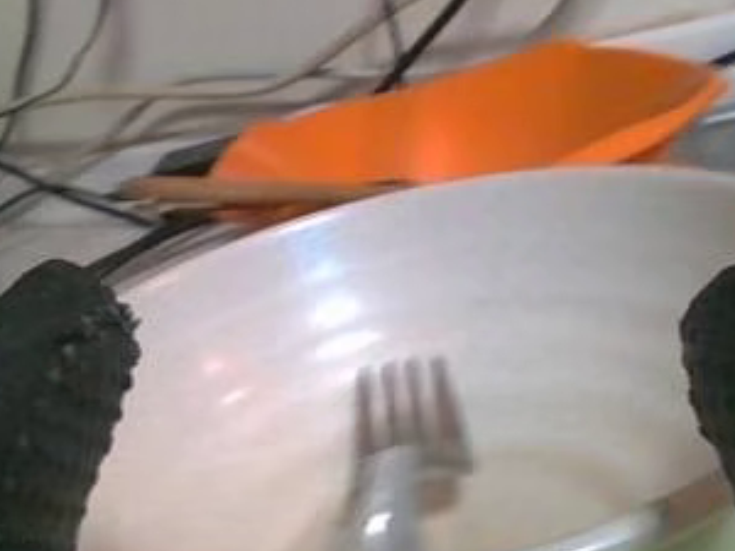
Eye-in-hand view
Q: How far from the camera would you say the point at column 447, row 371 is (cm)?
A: 24.5 centimetres
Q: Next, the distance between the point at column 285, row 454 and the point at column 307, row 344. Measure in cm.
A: 3.0 centimetres
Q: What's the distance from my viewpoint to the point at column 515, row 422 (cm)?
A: 23.1 centimetres
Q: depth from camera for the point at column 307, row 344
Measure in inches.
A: 10.0 inches
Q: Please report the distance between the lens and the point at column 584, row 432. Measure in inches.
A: 8.7 inches
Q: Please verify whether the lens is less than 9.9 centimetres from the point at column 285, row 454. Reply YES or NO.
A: NO
